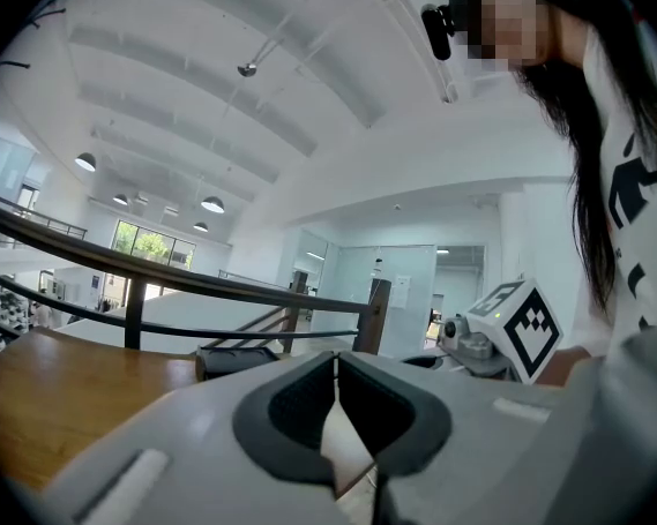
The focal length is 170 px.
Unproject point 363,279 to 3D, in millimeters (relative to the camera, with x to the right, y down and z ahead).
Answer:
(801, 402, 3958)

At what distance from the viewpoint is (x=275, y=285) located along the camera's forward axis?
3.265 metres

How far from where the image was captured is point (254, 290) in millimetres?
736

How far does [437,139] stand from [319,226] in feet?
10.364

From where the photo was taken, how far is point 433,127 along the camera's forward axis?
59.20 inches

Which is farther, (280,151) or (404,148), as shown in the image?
(280,151)

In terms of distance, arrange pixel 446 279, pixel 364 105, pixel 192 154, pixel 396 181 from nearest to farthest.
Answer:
pixel 396 181 → pixel 364 105 → pixel 192 154 → pixel 446 279

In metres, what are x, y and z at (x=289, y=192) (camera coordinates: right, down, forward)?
(-0.809, -1.445, 3.399)

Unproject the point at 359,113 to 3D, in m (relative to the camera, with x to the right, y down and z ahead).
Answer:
(0.433, -2.173, 2.062)

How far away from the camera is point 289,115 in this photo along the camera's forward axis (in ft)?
8.136

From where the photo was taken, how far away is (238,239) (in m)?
5.219

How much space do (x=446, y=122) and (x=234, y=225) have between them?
242.87 inches

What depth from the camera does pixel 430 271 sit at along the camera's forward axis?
9.872 feet

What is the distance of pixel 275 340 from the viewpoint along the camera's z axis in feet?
8.058

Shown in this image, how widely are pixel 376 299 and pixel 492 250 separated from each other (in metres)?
2.514

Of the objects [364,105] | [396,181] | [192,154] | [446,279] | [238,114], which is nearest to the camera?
[396,181]

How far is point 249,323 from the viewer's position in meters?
2.139

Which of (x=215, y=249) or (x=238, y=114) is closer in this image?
(x=238, y=114)

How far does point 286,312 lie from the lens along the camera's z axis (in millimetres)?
2536

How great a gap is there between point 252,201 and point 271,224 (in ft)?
6.673

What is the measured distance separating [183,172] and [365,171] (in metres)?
4.904

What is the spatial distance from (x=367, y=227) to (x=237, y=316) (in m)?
3.381

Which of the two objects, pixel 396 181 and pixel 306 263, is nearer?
pixel 396 181
